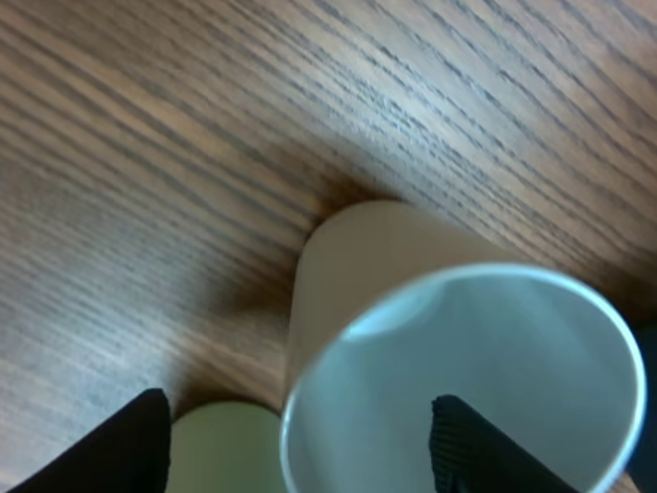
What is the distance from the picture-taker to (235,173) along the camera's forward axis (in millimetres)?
157

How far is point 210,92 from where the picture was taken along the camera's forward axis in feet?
0.484

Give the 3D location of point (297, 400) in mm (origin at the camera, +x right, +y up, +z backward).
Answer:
(-6, -30, -92)

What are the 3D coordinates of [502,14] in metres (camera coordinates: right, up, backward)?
(0.055, 0.073, -0.152)

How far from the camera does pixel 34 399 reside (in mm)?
176

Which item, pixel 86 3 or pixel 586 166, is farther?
pixel 586 166

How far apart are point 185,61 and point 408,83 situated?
0.070 metres

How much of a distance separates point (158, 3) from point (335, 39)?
0.054 meters

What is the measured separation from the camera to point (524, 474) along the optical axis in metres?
0.064

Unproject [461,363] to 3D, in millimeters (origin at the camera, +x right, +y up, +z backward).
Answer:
(42, -38, -157)

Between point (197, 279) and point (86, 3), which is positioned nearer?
point (86, 3)

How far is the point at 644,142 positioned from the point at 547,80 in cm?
4.6

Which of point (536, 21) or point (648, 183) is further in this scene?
point (648, 183)

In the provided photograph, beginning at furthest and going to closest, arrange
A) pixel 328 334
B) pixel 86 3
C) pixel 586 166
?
pixel 586 166 > pixel 86 3 > pixel 328 334

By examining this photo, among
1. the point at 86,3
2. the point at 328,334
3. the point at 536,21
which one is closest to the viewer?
the point at 328,334

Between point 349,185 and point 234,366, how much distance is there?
0.082m

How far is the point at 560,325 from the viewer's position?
0.116 metres

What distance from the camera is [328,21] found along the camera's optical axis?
0.145m

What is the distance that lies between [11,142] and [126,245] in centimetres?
4.7

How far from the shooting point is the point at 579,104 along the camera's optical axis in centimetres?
16.6

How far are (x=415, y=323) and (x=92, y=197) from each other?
121mm

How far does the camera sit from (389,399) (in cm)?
15.8

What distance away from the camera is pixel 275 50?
5.75 inches
